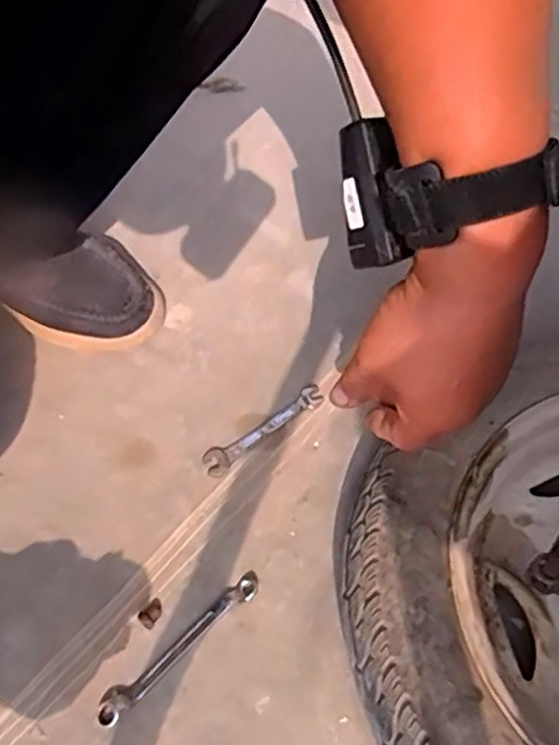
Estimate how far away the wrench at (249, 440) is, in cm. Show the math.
Opposite edges: (205, 470), (322, 394)
Actual span across the view ≈ 11.7 cm
Span in the image = √((322 - 205)² + (470 - 394)²) = 140 px
Focal length ≈ 700 px
Depth = focal length × actual span / span in the image = 700 × 11.7 / 140 = 58.5 cm
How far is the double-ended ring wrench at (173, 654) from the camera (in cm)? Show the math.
Opposite edges: (97, 721), (255, 574)
Actual span across the view ≈ 15.4 cm
Span in the image = √((255 - 97)² + (721 - 574)²) = 216 px
Depth = focal length × actual span / span in the image = 700 × 15.4 / 216 = 49.9 cm
